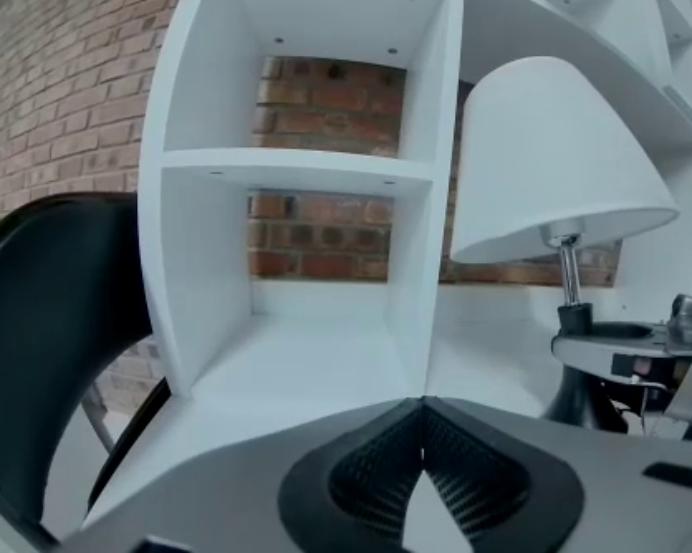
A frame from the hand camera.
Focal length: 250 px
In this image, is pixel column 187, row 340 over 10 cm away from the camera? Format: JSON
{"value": true}
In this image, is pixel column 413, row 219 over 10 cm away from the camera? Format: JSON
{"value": true}
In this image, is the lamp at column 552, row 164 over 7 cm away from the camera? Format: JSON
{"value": true}
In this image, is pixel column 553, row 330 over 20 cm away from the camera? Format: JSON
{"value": true}
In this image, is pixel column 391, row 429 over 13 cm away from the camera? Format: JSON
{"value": false}
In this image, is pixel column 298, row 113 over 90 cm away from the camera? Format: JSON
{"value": false}
